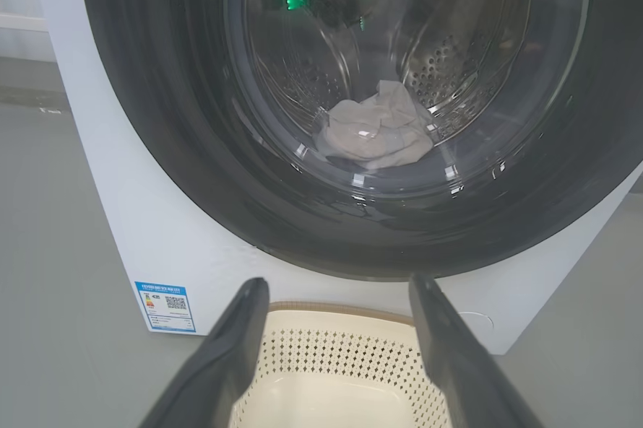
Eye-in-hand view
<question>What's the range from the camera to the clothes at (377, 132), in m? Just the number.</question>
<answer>0.382</answer>
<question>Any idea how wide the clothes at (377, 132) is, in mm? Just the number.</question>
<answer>113</answer>
